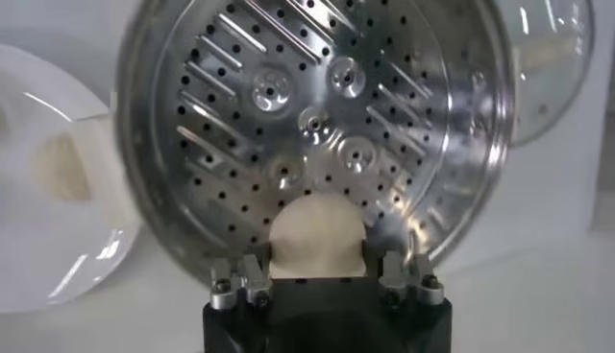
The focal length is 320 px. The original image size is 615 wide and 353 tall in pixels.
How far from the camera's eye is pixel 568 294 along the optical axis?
2.127 ft

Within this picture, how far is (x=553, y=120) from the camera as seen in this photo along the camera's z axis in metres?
0.536

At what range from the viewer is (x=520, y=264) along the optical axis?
1.987 feet

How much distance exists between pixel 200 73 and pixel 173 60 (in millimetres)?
22

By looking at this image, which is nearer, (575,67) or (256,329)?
(256,329)

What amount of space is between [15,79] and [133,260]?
0.827ft

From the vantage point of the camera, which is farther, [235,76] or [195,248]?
[235,76]

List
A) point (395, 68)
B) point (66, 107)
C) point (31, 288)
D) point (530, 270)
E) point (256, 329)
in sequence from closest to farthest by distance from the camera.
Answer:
point (256, 329) < point (395, 68) < point (66, 107) < point (31, 288) < point (530, 270)

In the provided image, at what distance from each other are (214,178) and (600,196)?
721 mm

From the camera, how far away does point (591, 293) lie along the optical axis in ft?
2.175

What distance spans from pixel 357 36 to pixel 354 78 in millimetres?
36

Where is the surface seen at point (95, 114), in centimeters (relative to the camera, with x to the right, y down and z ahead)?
(-24.8, -7.8, 36.3)

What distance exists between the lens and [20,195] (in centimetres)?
38.1

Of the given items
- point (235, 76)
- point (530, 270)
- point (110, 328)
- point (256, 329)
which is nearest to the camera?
point (256, 329)

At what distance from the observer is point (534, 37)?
0.493 metres

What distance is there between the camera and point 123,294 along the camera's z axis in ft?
1.466

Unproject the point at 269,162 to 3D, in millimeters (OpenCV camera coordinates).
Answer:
(-38, -18, 297)

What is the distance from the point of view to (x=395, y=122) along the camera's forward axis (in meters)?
0.310

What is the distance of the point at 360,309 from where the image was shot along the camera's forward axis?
14.8cm

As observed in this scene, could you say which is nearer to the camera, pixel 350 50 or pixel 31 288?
pixel 350 50

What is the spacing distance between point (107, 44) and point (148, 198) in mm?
261

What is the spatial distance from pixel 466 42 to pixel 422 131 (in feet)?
0.290

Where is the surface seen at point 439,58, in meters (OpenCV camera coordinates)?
(0.124, -0.117, 0.300)
